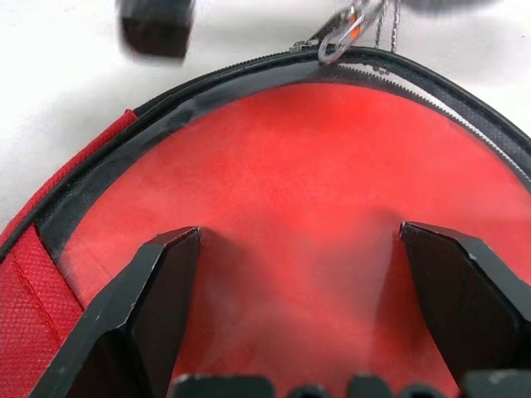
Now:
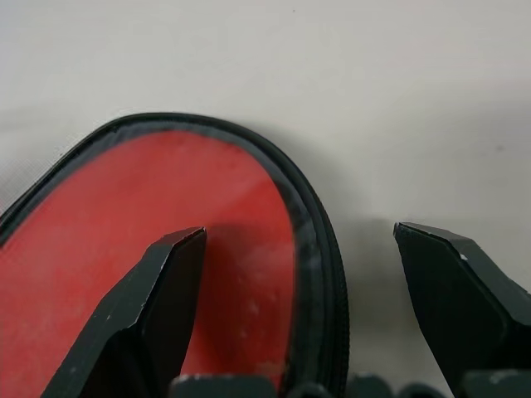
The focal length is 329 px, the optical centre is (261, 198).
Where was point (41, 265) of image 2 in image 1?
[234, 171]
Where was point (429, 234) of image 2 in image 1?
on the gripper
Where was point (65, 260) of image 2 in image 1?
[271, 179]
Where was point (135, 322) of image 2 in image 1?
on the gripper
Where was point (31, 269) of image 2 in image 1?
[219, 170]
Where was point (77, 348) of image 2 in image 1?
on the gripper
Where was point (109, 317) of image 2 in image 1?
on the gripper
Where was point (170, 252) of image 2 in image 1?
on the gripper
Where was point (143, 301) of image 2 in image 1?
on the gripper
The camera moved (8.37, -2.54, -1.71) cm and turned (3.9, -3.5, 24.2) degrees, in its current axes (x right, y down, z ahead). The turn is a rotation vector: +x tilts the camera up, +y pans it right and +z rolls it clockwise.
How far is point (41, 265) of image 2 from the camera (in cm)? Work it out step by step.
Same point in image 1: (234, 171)
Lens distortion: small
Corrected for the turn = (234, 171) rotated by (-3.9, 3.5, -24.2) degrees = (250, 202)
Disparity in x = 250 - 41 = 209 px
Pixels from centre = 250 - 261 = -11 px
Depth = (focal length * move right - pixels from centre * move ahead) / disparity = (329 * 8.37 - (-11) * (-1.71)) / 209 = (2753.73 - 18.81) / 209 = 2734.92 / 209 = 13.1 cm
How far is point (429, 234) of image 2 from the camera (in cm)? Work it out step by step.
Same point in image 1: it moves with the camera, so can't triangulate
Depth by eye: about 8.2 cm
